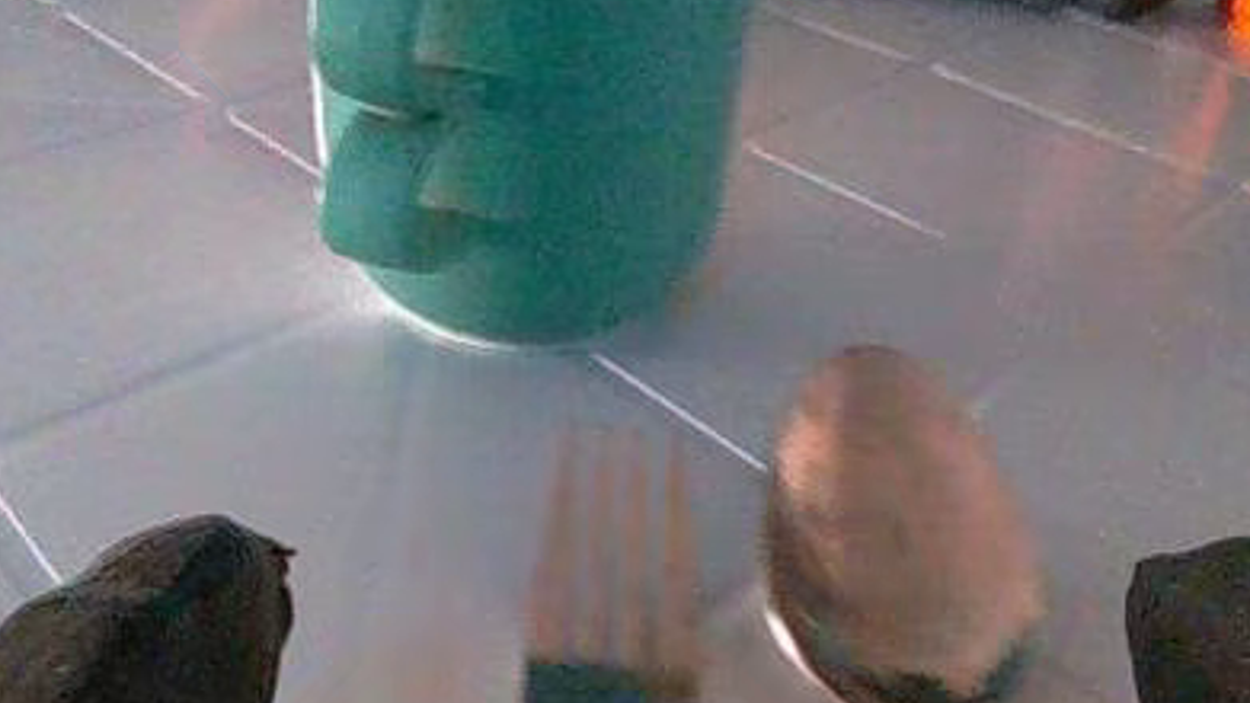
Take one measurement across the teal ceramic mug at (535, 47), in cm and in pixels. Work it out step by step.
True size ≈ 7.3 cm
Edge pixels: (307, 21), (739, 71)
Size in the image = sqrt((739 - 307)^2 + (71 - 21)^2) = 435 px
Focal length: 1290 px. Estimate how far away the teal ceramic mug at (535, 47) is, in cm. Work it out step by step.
Depth = focal length * true size / size in the image = 1290 * 7.3 / 435 = 21.6 cm
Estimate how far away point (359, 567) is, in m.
0.188
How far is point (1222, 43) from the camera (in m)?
0.460
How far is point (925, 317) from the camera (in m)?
0.269
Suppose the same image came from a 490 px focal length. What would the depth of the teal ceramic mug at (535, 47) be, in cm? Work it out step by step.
Depth = focal length * true size / size in the image = 490 * 7.3 / 435 = 8.2 cm
